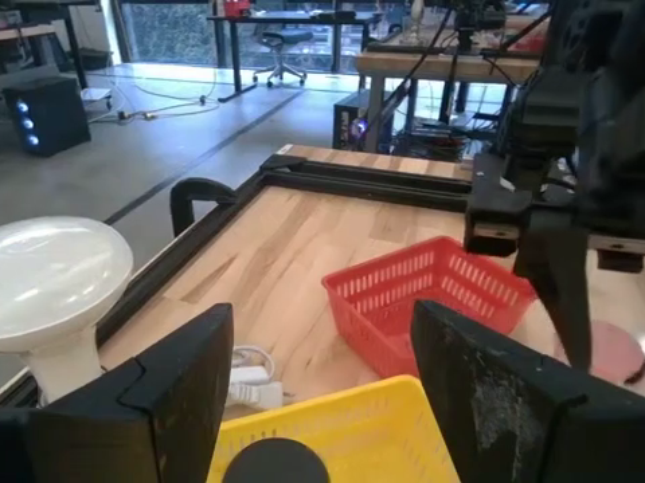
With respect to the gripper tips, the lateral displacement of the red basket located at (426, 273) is 12.9 centimetres right.
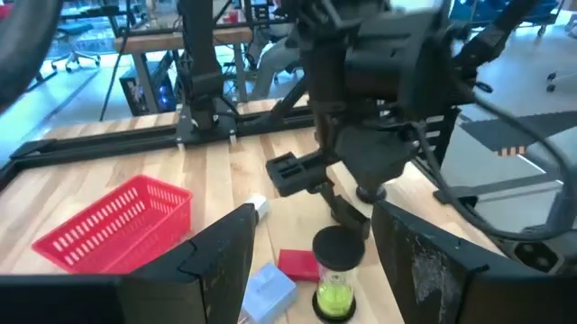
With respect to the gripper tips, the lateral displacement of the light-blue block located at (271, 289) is 3.0 centimetres left.
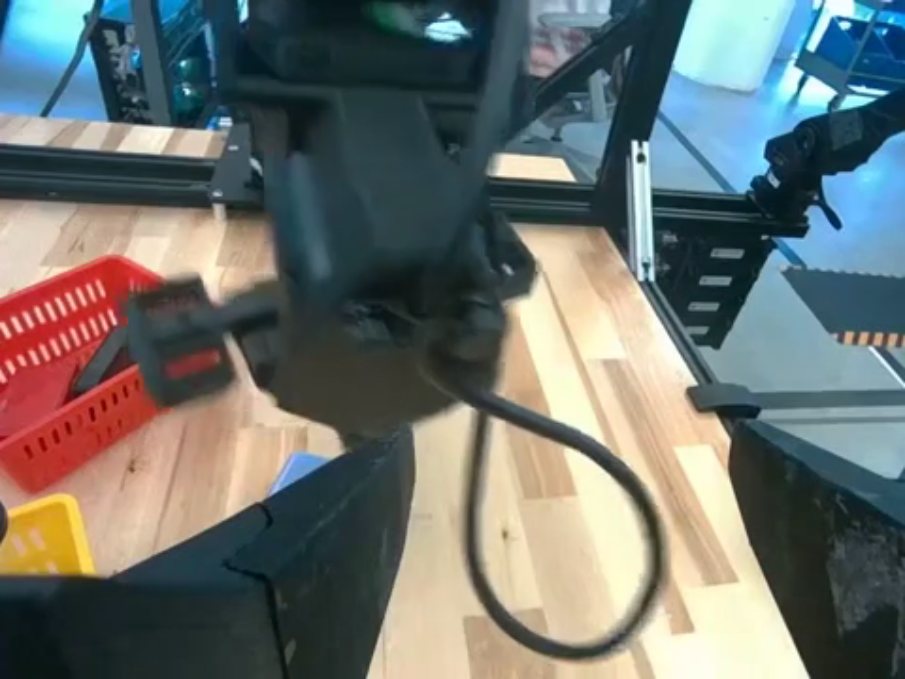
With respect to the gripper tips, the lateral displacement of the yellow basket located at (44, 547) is 24.1 centimetres left.
